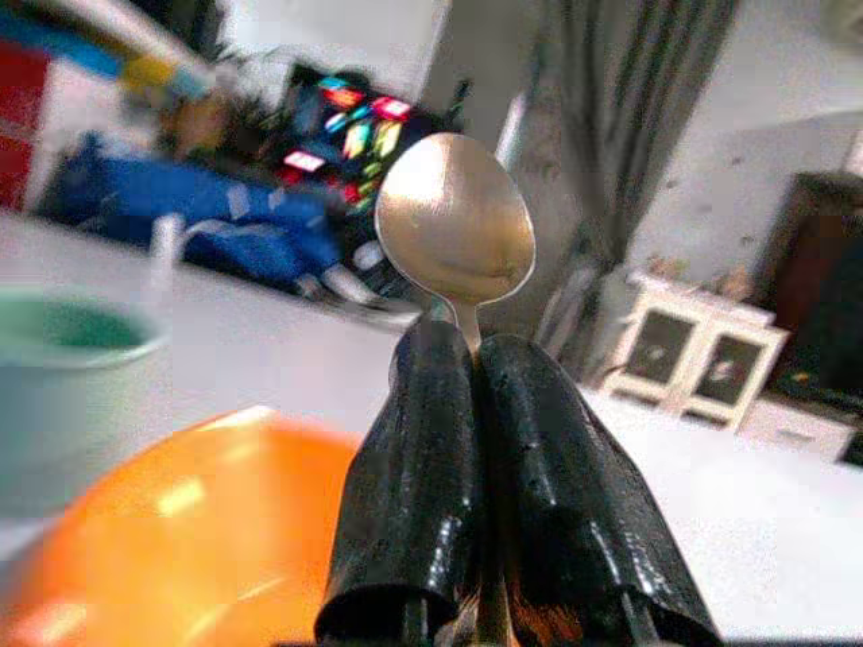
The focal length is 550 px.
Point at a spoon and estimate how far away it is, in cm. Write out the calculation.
Pixel: (457, 233)
Endpoints: (398, 161), (517, 290)
Size in the image = √((517 − 398)² + (290 − 161)²) = 176 px
True size ≈ 4.3 cm
Depth = focal length × true size / size in the image = 550 × 4.3 / 176 = 13.4 cm
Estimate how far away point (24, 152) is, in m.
0.720
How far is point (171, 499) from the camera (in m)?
0.189
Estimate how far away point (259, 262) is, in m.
0.785
